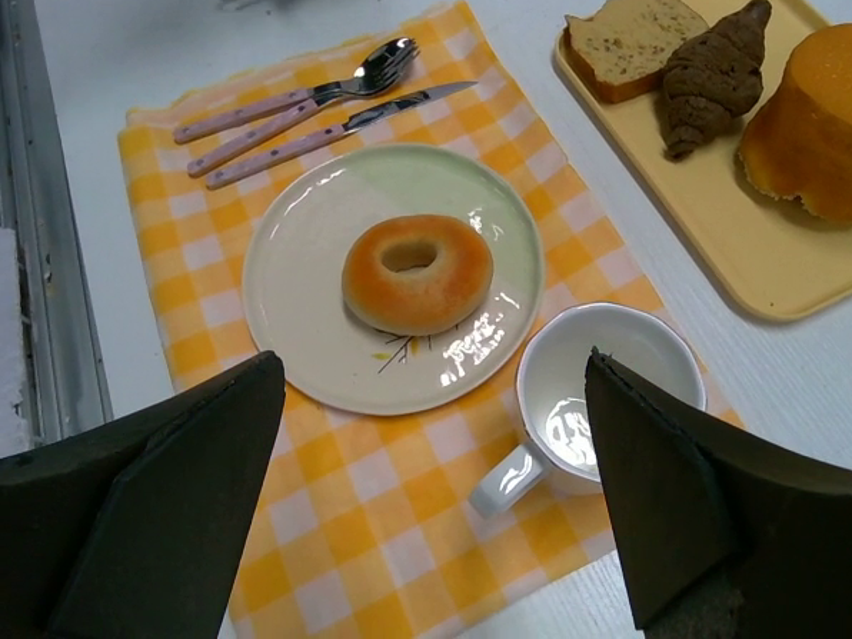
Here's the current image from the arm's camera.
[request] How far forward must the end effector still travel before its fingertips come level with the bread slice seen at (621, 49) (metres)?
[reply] roughly 0.361m
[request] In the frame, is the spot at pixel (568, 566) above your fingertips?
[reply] no
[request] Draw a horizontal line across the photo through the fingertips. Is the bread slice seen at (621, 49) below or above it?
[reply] above
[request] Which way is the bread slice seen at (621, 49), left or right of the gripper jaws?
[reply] right
